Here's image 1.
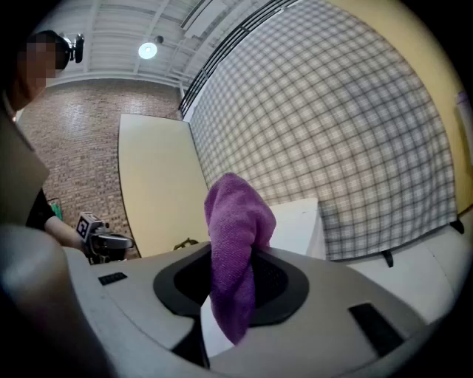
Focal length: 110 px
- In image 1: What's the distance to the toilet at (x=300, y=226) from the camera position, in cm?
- 30.1 cm.
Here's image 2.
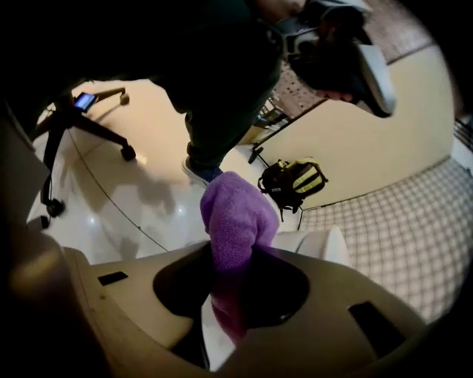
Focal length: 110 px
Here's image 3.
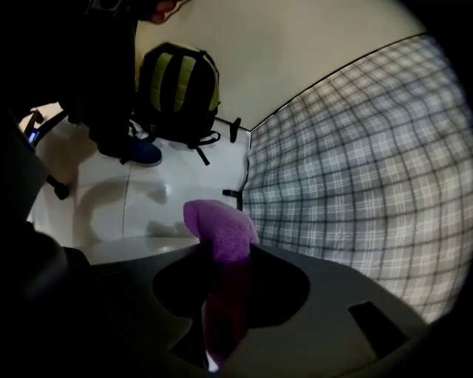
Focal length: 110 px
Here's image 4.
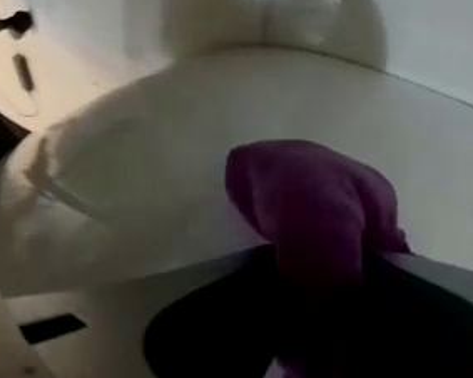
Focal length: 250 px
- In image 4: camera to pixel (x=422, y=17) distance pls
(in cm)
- 18.6 cm.
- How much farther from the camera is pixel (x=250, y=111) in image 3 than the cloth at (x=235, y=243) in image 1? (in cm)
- 51.4 cm.
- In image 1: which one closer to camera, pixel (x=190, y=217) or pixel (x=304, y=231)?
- Pixel (x=304, y=231).
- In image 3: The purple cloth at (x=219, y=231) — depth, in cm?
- 8.1 cm.
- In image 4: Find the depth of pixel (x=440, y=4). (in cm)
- 16.4 cm.
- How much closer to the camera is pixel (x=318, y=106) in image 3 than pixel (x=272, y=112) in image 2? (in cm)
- 18.1 cm.
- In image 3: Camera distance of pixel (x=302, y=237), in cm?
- 32.0 cm.
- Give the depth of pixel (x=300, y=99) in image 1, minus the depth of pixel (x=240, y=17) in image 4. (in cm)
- 17.7 cm.
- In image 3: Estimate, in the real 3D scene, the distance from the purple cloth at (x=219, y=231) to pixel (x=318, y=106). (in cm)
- 58.7 cm.
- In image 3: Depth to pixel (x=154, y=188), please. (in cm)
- 43.3 cm.
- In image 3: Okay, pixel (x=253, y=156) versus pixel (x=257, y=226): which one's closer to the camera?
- Pixel (x=257, y=226).
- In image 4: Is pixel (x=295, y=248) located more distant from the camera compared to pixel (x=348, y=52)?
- No.
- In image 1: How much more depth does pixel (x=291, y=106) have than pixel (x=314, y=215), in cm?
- 19.1 cm.
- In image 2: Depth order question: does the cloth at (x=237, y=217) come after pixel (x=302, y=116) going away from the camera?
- No.
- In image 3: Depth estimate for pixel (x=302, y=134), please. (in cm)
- 39.2 cm.
